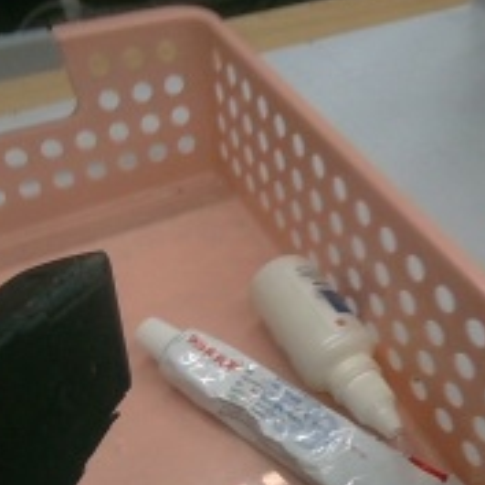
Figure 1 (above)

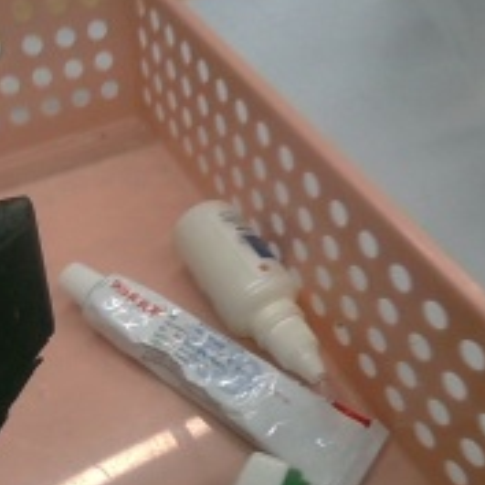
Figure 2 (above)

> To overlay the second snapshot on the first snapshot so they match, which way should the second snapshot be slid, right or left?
right
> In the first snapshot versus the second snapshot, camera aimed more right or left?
left
